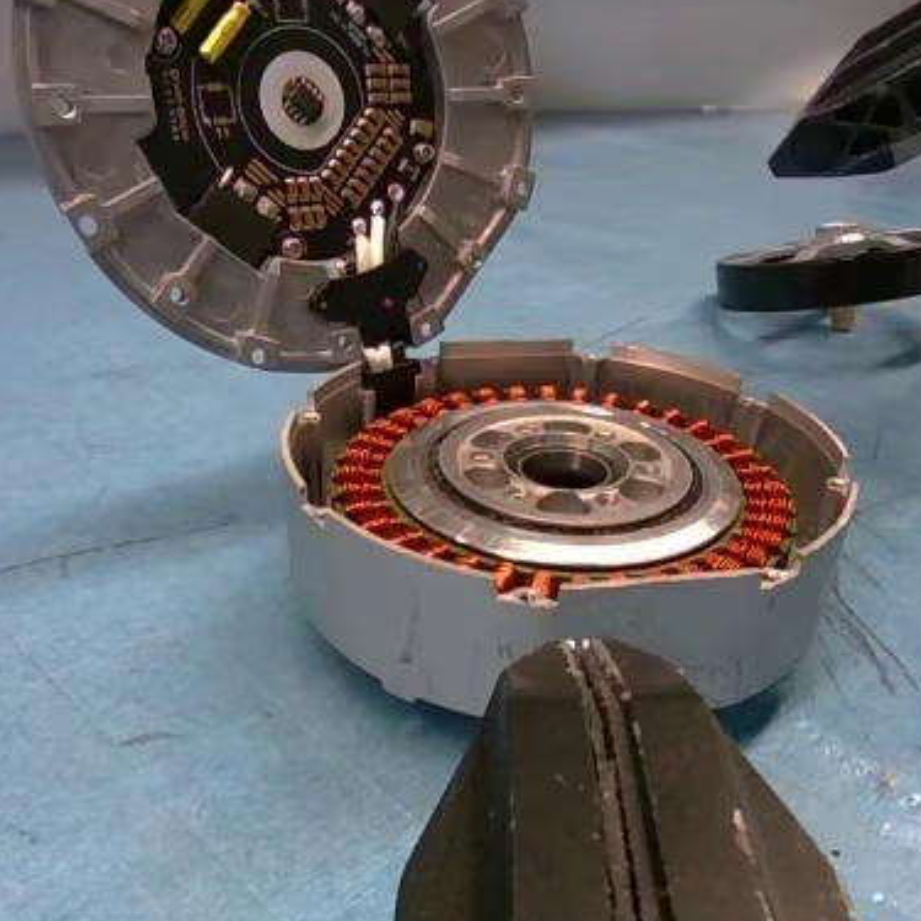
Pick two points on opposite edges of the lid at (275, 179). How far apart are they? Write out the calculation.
Real span ≈ 9.0 cm
Edges: (47, 179), (531, 179)
Span in the image = 531 − 47 = 484 px
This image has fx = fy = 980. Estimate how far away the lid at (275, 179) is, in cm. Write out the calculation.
Depth = focal length × real span / span in the image = 980 × 9.0 / 484 = 18.2 cm
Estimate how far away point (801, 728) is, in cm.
16.2
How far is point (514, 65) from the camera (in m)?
0.187
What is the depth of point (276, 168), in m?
0.175
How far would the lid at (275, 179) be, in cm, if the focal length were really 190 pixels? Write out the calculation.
Depth = focal length × real span / span in the image = 190 × 9.0 / 484 = 3.5 cm
